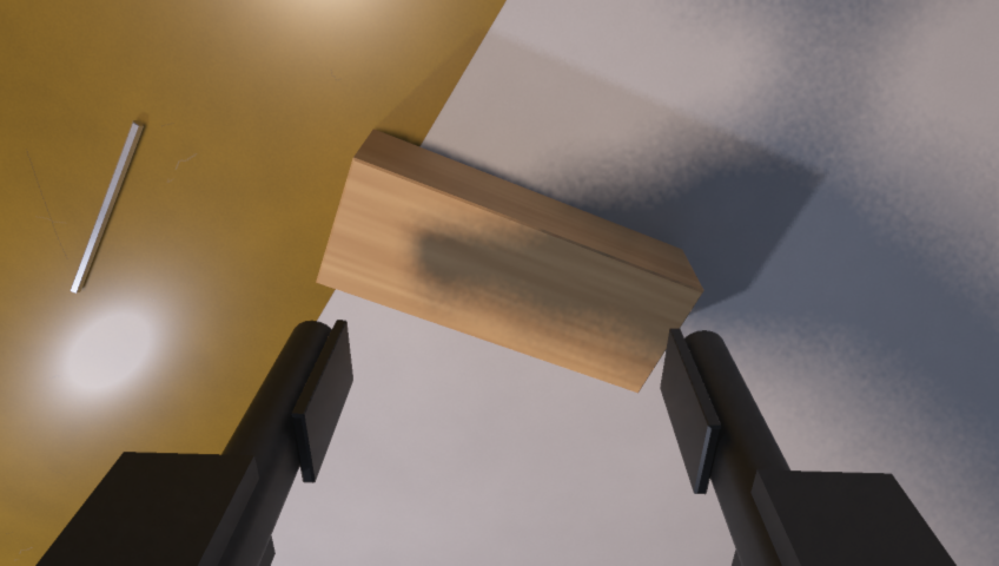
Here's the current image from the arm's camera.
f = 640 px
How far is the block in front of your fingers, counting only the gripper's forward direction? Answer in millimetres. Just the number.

58

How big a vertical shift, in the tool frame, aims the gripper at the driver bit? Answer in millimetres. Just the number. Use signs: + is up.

1

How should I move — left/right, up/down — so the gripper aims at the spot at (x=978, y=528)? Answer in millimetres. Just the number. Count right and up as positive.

[214, -155]

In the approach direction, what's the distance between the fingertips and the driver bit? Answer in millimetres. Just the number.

86

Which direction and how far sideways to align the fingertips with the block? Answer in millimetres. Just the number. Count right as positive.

-1

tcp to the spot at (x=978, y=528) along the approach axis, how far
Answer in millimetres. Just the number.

93

